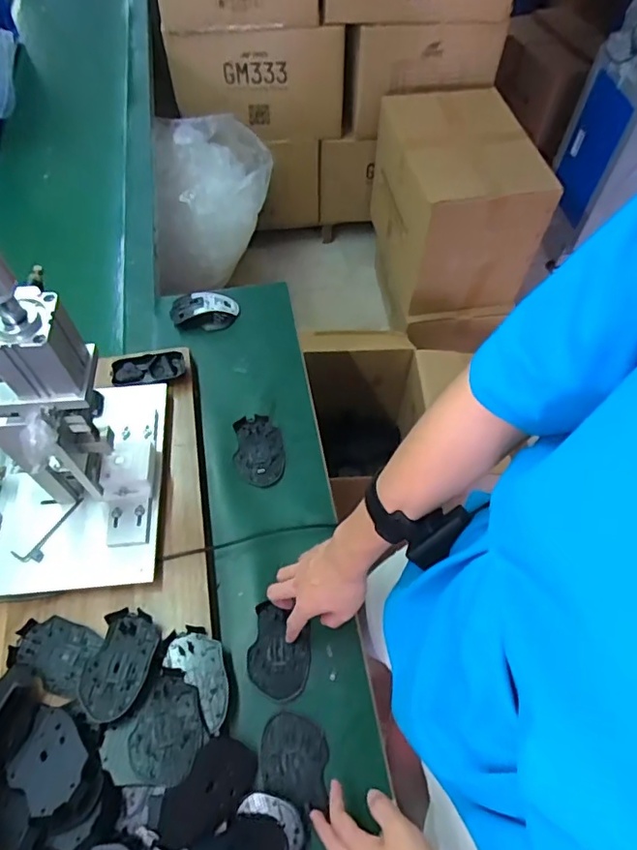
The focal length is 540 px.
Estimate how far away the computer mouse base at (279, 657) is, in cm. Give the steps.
Endpoints: (286, 610), (270, 698)
True span ~ 11.0 cm
Apparent span = sqrt((286 - 270)**2 + (698 - 610)**2) = 89 px
Distance from the camera = focal length * true span / apparent span = 540 * 11.0 / 89 = 66.7 cm
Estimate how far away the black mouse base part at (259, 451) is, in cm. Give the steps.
Endpoints: (259, 415), (259, 488)
True span ~ 11.0 cm
Apparent span = 488 - 415 = 73 px
Distance from the camera = focal length * true span / apparent span = 540 * 11.0 / 73 = 81.4 cm
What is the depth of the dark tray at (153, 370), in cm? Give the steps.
Endpoints: (110, 373), (186, 365)
True span ~ 12.0 cm
Apparent span = sqrt((186 - 110)**2 + (373 - 365)**2) = 76 px
Distance from the camera = focal length * true span / apparent span = 540 * 12.0 / 76 = 85.3 cm
